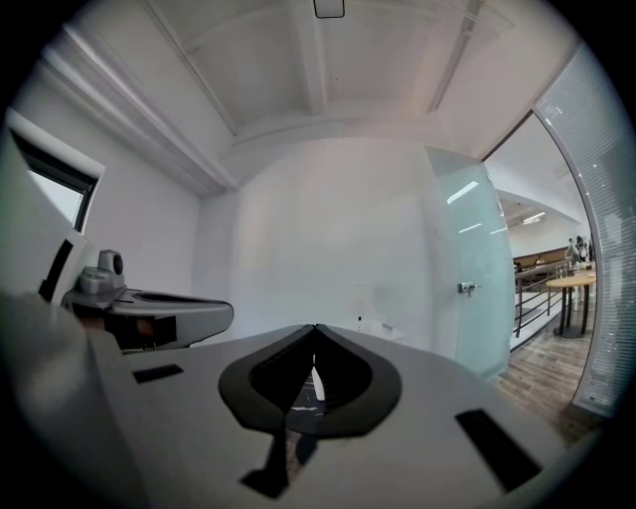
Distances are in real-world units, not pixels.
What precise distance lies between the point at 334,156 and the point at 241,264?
1353 millimetres

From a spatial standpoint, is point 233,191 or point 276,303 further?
point 233,191

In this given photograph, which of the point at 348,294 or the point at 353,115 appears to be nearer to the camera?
the point at 348,294

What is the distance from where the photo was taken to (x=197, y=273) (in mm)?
1323

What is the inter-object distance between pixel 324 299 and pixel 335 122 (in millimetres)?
2100

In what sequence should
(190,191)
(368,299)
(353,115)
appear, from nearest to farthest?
1. (368,299)
2. (190,191)
3. (353,115)

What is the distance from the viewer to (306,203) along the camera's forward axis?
1274 millimetres

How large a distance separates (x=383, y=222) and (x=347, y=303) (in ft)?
2.351

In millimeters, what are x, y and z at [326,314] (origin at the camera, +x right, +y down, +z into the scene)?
(63, 479, 1106)

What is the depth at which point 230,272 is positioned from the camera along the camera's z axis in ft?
4.161

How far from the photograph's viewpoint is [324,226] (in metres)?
1.221

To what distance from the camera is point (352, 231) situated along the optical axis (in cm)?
118.6

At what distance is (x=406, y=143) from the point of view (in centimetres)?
125.5

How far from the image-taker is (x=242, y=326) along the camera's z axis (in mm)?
1172

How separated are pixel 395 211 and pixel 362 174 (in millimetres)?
451

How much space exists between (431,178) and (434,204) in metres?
0.275

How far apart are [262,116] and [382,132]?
179.0 centimetres

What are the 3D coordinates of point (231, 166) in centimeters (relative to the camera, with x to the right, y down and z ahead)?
(-103.4, -102.3, 149.0)

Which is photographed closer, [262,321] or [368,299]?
[368,299]

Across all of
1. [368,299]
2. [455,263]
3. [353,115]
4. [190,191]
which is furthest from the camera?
[353,115]

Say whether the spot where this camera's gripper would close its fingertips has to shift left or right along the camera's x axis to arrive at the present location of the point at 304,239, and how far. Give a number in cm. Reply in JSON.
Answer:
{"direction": "left", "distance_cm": 10.6}

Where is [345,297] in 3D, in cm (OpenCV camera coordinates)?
(20.7, 34.5, 111.0)

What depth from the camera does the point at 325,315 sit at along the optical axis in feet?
3.626

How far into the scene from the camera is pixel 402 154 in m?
1.240

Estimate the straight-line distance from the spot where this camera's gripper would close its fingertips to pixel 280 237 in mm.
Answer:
1205

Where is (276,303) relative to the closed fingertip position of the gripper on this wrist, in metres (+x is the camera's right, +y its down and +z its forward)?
(-0.333, 0.366, 1.062)

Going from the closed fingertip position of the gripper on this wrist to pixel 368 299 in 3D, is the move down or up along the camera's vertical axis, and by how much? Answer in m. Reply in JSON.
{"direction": "down", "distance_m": 0.223}
